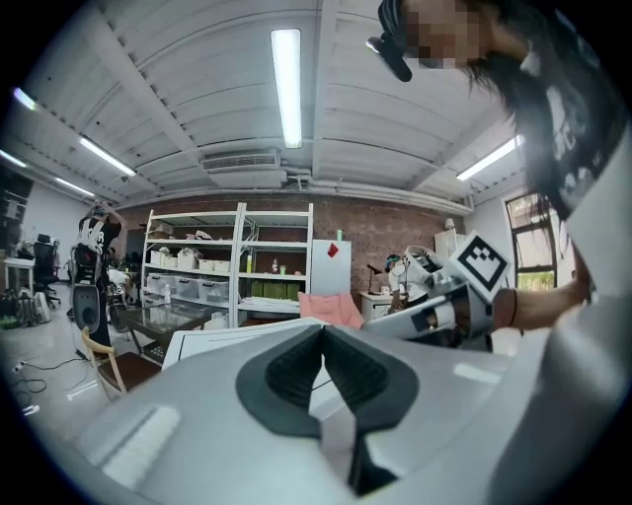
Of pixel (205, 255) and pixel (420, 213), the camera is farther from pixel (420, 213).
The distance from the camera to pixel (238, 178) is two hundred eighteen centimetres.
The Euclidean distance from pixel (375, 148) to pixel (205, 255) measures three hundred thirty-three centimetres.
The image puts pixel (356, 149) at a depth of one hundred ninety-four centimetres.
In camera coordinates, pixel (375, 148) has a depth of one hundred eighty-two centimetres.
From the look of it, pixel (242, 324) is one hundred ninety-seven centimetres from the camera.
